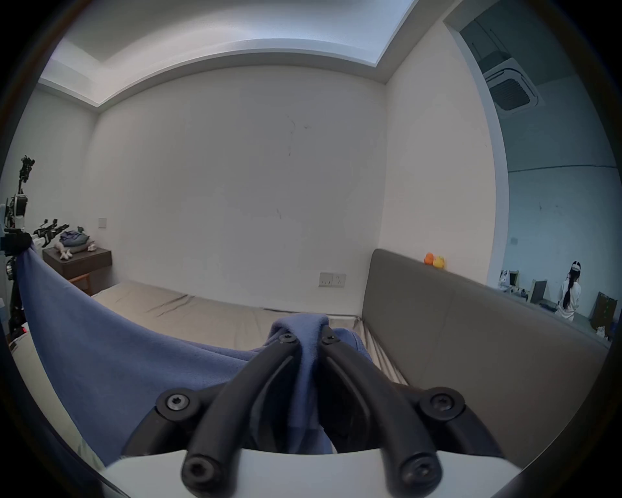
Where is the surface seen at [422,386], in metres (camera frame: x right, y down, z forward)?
(0.411, 0.505, 0.469)

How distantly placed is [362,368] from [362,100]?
60.32 inches

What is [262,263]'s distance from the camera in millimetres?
1144

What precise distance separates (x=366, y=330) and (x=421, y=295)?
20.75 inches

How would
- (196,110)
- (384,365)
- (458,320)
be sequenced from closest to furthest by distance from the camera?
(458,320)
(384,365)
(196,110)

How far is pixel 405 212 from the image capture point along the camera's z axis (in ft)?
2.90

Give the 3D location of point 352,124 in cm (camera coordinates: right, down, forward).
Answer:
(28.5, -85.1, 105.5)

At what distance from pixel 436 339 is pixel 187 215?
1486 millimetres

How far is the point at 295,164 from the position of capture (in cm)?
107.3

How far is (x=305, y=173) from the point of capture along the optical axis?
1.09 meters

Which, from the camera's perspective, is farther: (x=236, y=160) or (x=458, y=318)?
(x=236, y=160)

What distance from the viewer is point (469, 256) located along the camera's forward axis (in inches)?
18.04

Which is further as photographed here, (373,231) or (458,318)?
(373,231)

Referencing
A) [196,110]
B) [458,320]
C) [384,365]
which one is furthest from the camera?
[196,110]

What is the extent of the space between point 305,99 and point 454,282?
1.35 metres

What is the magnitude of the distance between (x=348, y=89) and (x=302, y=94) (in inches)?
13.66

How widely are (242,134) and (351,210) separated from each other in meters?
0.89

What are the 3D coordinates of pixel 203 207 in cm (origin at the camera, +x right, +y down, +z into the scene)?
(-70.2, -27.3, 105.6)

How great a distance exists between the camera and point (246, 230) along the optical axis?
1108 millimetres

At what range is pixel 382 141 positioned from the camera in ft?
3.56

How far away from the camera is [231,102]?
951 millimetres

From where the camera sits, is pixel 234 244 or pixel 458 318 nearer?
pixel 458 318

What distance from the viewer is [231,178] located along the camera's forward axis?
3.440ft
